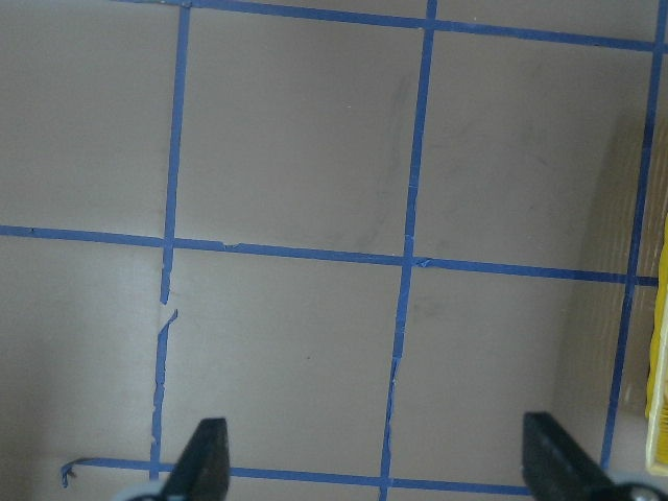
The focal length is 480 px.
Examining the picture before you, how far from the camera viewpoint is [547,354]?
50.8cm

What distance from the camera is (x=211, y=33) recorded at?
47.2cm

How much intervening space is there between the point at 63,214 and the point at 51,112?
101mm

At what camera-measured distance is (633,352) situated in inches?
20.07

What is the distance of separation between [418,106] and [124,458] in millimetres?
473

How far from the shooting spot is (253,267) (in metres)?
0.493

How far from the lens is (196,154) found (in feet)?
1.581

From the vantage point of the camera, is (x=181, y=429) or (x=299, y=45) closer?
(x=299, y=45)

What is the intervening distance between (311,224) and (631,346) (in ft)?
1.182

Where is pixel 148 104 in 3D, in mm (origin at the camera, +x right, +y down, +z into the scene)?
(-184, -145, 477)

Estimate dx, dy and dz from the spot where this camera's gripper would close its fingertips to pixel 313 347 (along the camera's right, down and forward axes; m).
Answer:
(-0.035, 0.040, 0.341)

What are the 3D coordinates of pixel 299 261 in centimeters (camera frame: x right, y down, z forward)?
(-3.7, 0.9, 49.4)

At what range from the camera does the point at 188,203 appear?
48.6 cm

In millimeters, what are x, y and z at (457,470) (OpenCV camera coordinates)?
(131, 233, 517)

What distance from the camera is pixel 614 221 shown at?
49.8cm

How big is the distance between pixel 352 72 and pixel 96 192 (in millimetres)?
281

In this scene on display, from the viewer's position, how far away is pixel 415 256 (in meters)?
0.496

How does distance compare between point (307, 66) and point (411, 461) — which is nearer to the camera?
point (307, 66)

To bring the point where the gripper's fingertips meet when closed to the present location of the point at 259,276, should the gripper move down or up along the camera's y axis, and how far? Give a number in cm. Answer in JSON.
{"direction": "up", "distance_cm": 3.3}

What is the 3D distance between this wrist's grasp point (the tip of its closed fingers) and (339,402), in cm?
36.1

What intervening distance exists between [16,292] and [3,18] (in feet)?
0.884

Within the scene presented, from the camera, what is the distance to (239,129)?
0.481 metres

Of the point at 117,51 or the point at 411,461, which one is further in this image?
the point at 411,461

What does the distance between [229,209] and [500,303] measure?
0.294 metres

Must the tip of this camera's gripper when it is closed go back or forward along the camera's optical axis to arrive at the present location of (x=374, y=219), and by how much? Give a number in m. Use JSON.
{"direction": "forward", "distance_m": 0.331}
